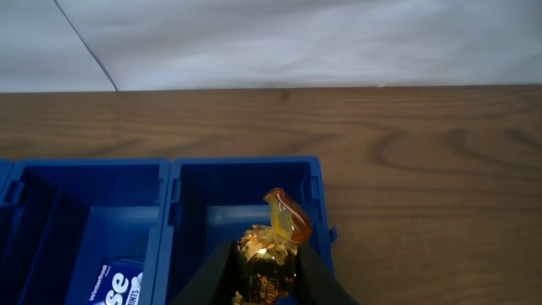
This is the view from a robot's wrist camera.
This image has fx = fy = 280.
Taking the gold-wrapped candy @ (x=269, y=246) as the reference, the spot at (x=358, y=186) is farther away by 0.191 metres.
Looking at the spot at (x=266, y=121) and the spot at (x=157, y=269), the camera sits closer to the spot at (x=157, y=269).
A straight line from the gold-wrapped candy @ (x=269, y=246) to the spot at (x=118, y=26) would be 0.243 metres long.
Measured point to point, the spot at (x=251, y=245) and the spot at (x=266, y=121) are 0.229 metres apart.
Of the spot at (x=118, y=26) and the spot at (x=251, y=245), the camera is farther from the spot at (x=118, y=26).
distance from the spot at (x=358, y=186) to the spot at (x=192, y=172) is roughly 0.163 metres
